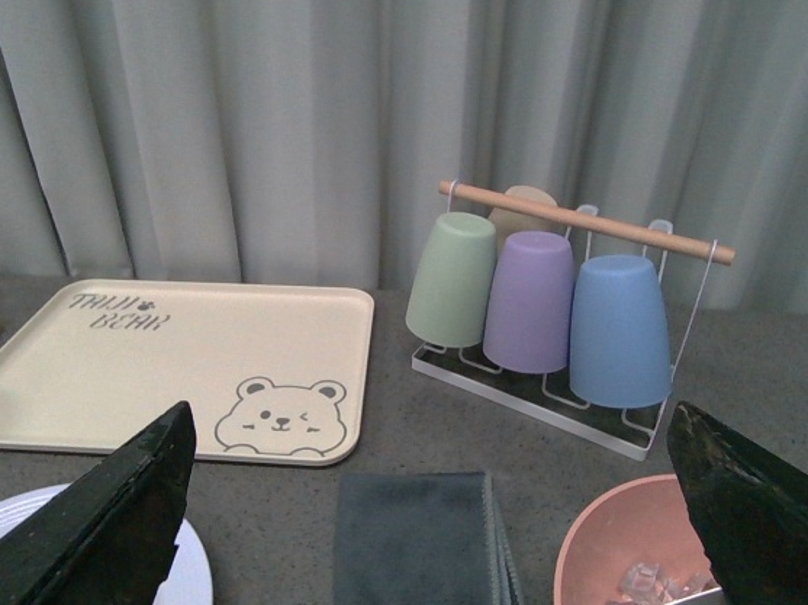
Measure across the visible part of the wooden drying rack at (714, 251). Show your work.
True size ≈ 26.0 cm
Opposite edges: (439, 185), (732, 256)
Size in the image = √((732 - 439)² + (256 - 185)²) = 301 px
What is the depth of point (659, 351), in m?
0.441
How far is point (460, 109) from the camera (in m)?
0.614
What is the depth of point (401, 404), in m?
0.548
